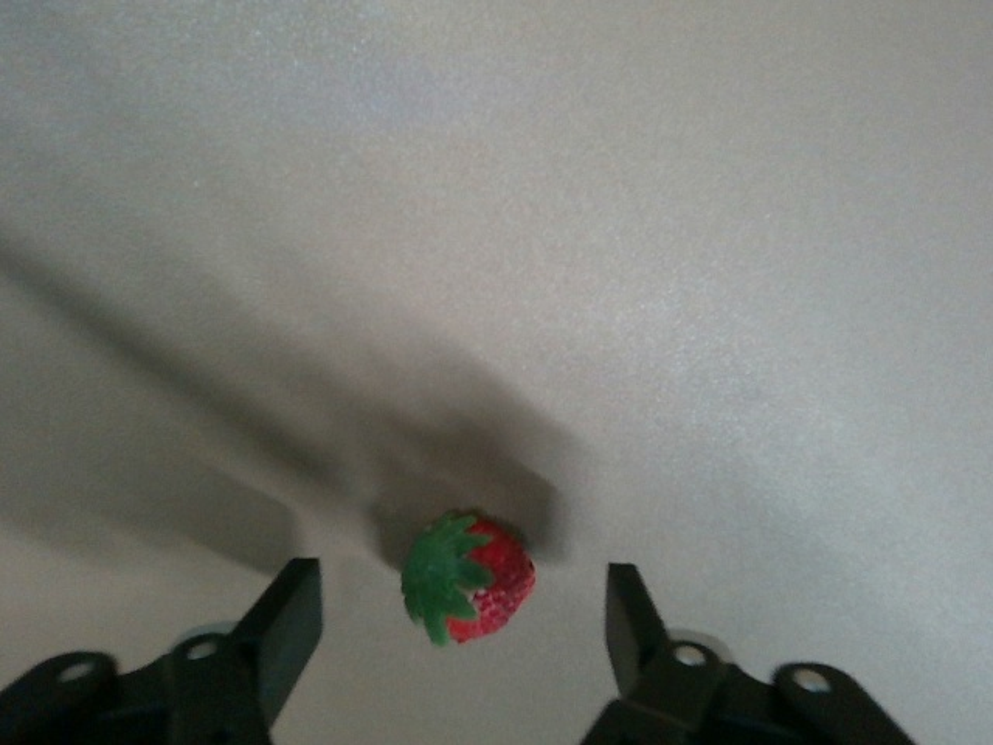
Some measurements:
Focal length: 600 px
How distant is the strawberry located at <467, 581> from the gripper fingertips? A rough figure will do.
2 cm
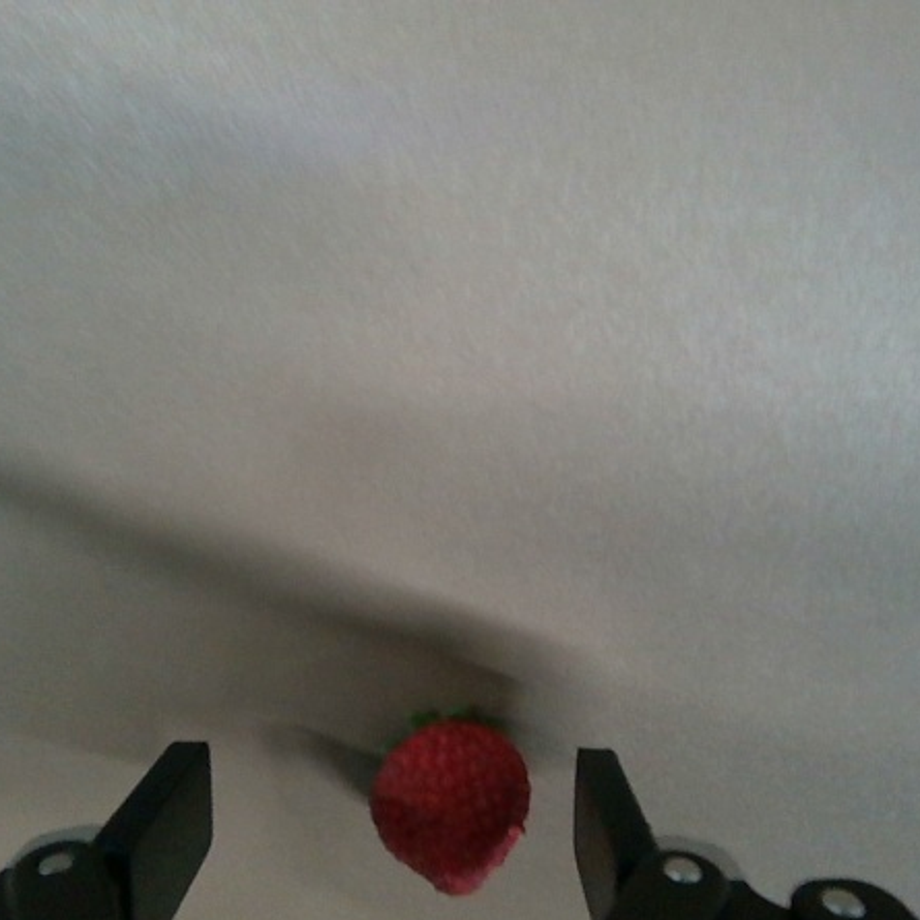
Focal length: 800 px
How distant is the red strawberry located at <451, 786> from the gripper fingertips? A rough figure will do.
2 cm
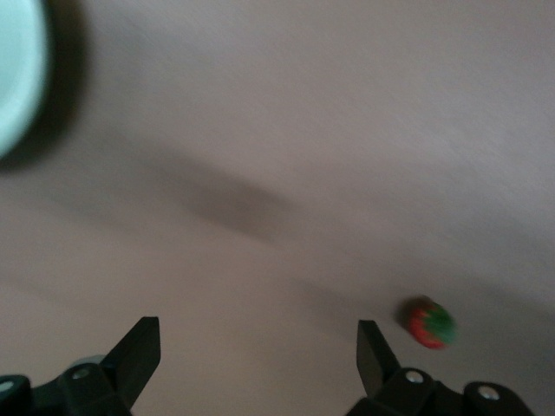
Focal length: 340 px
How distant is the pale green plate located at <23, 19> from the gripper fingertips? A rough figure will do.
22 cm
